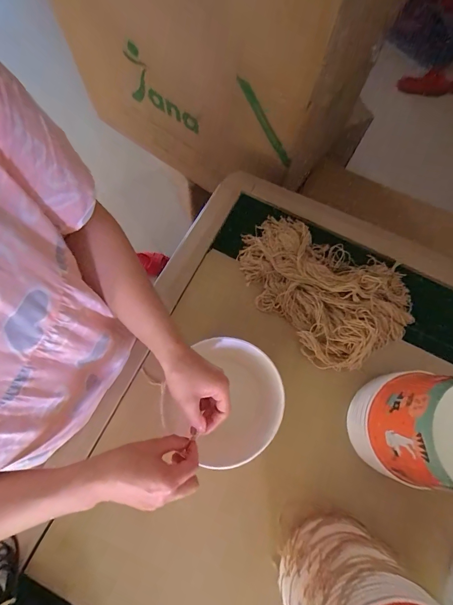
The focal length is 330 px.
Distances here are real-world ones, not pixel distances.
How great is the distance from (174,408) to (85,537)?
0.27 metres

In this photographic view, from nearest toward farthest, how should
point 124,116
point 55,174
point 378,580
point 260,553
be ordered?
point 55,174, point 378,580, point 260,553, point 124,116

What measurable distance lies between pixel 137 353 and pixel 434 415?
455 mm

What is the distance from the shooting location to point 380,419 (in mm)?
466

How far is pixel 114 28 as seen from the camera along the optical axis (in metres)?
0.70

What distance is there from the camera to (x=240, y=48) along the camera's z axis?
0.54 meters

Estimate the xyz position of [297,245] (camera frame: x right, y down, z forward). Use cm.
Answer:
(12.6, -10.0, 58.4)

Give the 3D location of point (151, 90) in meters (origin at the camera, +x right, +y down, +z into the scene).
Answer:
(-0.174, -0.489, 0.768)

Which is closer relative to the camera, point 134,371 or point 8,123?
point 8,123

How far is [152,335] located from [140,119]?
2.299 ft

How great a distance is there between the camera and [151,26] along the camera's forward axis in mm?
641

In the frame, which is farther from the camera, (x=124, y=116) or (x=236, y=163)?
(x=124, y=116)

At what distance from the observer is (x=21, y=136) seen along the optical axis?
0.25 meters

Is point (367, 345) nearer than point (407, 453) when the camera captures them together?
No

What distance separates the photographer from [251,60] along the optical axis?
21.36 inches

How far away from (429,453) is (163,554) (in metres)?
0.40

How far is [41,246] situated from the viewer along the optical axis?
0.949 feet

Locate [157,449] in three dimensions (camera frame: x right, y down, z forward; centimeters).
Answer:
(-7.9, 16.8, 37.9)

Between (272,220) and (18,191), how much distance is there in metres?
0.48

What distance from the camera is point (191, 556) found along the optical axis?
0.50 metres

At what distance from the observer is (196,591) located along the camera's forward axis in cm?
47.8

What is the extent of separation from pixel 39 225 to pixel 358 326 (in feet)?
1.52

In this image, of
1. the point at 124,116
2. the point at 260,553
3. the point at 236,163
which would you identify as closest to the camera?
the point at 260,553
